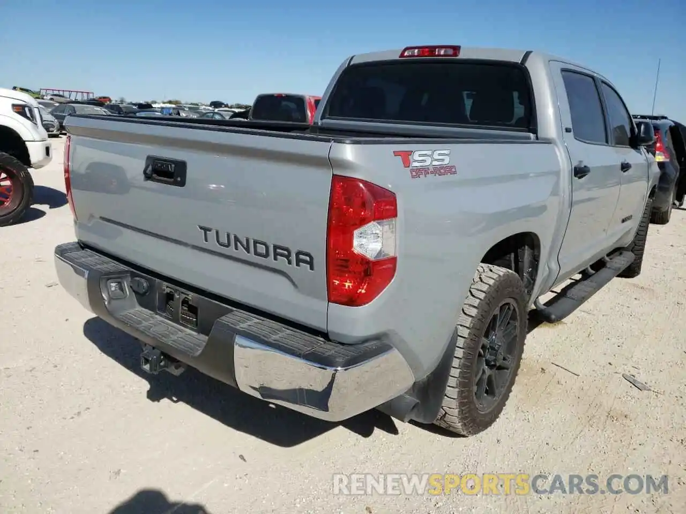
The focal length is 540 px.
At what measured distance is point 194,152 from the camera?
92.5 inches

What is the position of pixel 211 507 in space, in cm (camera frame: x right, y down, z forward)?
(-58, 111, 238)

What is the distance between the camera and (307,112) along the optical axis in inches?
437

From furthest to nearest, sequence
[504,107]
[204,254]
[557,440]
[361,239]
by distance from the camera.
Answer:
[504,107] → [557,440] → [204,254] → [361,239]

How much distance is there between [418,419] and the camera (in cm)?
259

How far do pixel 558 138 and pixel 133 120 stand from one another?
8.12ft

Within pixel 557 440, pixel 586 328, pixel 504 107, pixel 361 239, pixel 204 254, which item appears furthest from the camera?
pixel 586 328

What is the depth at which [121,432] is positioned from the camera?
2.86 meters

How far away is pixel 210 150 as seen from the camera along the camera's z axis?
2271mm

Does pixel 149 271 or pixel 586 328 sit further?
pixel 586 328

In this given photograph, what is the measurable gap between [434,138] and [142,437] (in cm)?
213

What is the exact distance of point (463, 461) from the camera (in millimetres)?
2811

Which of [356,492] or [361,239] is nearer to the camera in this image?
[361,239]

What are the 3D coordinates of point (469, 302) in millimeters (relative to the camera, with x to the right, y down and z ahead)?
(620, 225, 2645)

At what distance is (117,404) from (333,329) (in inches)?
68.8

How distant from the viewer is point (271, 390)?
2070 mm

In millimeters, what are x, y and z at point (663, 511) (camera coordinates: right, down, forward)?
(1501, 1194, 2523)

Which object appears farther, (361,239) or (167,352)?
(167,352)

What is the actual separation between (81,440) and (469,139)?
2.45m

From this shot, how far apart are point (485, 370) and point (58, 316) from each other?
3.32m

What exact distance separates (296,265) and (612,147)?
3268 millimetres

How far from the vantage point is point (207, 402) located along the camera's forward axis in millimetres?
3211

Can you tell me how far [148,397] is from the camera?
3.21 meters
